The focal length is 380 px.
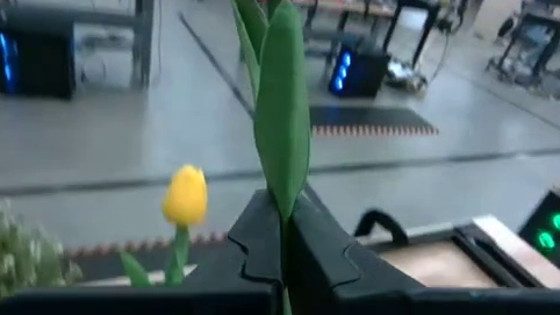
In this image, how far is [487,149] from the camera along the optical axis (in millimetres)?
3433

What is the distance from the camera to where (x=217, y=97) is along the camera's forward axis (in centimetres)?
307.5

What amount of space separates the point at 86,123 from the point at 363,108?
2.362 metres

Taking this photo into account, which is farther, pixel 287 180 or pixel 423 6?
pixel 423 6

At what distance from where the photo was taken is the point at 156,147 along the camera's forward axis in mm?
2293

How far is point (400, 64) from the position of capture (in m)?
4.503

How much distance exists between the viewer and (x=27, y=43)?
222.0cm

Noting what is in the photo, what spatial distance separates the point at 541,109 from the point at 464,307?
5819 millimetres

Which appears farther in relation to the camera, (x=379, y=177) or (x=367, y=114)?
(x=367, y=114)

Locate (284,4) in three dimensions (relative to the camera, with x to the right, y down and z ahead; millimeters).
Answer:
(1, -38, 93)

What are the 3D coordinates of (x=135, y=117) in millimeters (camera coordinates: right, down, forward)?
(-995, -271, 2503)

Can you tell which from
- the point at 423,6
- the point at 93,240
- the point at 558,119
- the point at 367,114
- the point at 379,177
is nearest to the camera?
the point at 93,240

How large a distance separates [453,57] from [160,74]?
174.96 inches

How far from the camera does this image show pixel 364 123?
3279mm

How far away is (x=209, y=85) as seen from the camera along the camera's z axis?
10.536ft

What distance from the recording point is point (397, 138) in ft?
10.455

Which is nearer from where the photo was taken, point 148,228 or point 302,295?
point 302,295

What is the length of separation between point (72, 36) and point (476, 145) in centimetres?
335.7

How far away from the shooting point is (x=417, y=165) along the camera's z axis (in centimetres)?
288.5

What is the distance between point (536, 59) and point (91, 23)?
550.5 cm

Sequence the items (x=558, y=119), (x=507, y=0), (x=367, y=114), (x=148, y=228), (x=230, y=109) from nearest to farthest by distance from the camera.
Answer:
(x=148, y=228), (x=230, y=109), (x=367, y=114), (x=558, y=119), (x=507, y=0)

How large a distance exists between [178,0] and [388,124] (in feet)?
12.294

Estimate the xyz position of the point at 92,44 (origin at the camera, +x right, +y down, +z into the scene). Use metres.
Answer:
(-1.463, -0.878, 2.785)
